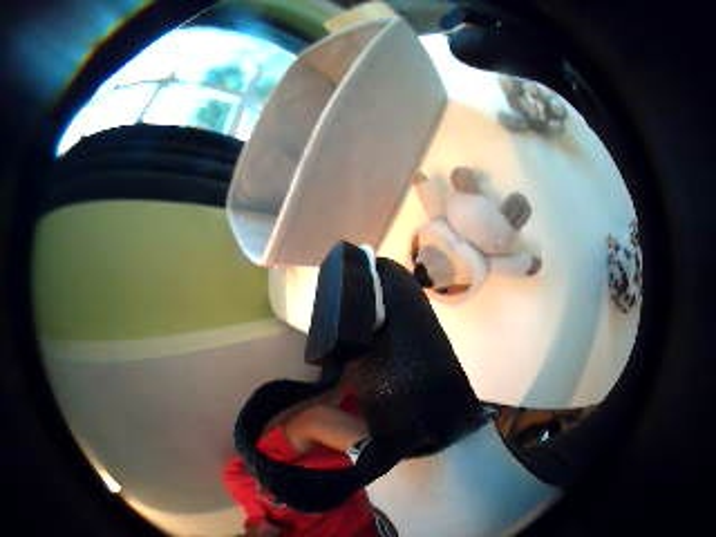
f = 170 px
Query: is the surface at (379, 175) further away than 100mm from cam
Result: Yes.
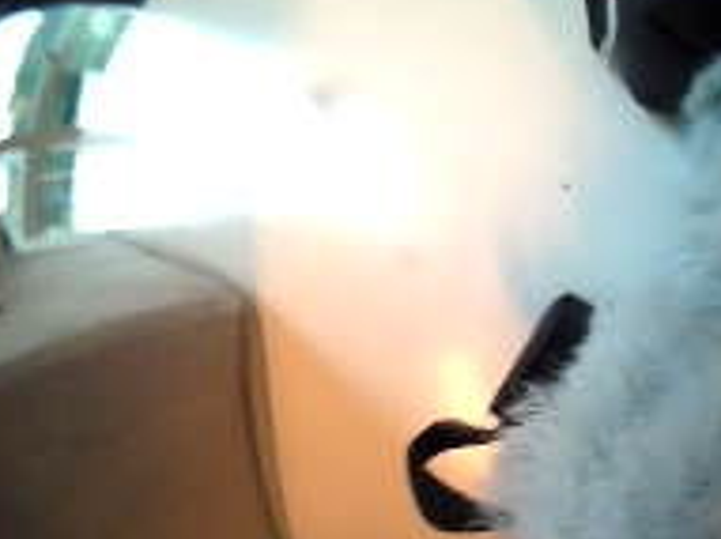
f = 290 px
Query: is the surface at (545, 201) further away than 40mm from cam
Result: Yes.
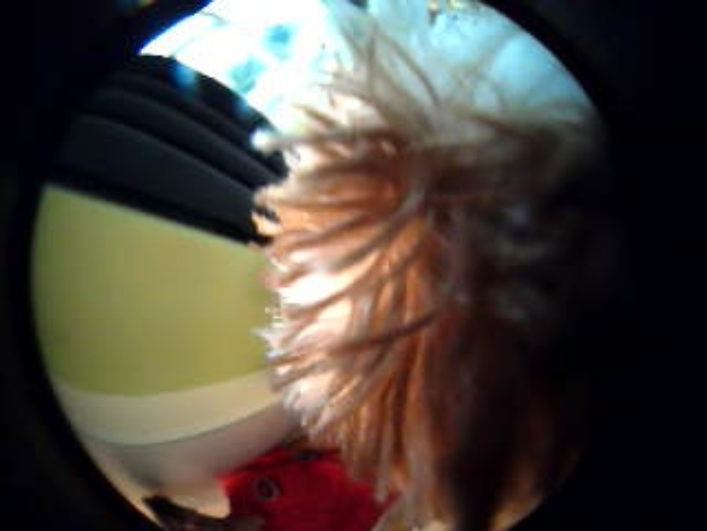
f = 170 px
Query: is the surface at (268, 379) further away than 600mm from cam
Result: No.
